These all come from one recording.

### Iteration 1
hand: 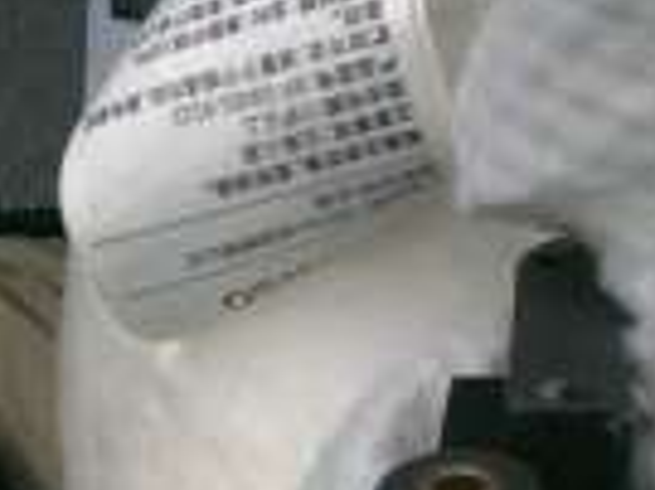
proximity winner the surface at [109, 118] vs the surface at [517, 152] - the surface at [517, 152]
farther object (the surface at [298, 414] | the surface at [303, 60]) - the surface at [298, 414]
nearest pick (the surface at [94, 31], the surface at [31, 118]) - the surface at [94, 31]

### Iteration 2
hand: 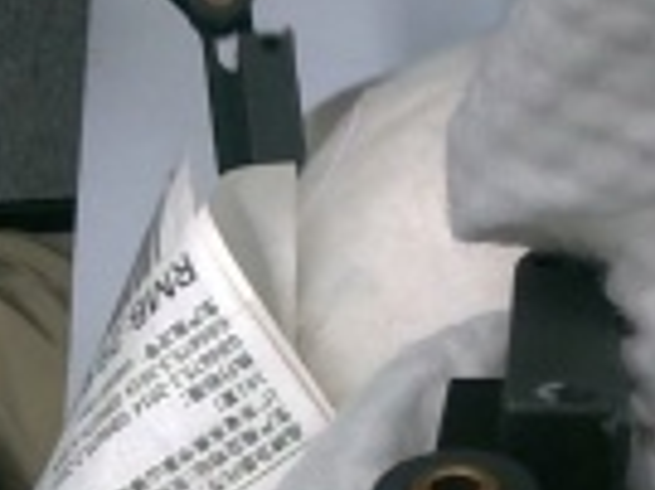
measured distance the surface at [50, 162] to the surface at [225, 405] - 1174 mm
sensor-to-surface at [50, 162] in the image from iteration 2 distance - 1265 mm
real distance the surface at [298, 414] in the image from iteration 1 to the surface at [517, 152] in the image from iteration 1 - 44 mm
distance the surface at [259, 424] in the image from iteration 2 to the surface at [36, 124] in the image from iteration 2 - 1223 mm
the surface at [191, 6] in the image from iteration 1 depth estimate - 109 mm
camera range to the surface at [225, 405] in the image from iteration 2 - 132 mm
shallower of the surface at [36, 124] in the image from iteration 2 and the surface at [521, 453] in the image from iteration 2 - the surface at [521, 453] in the image from iteration 2
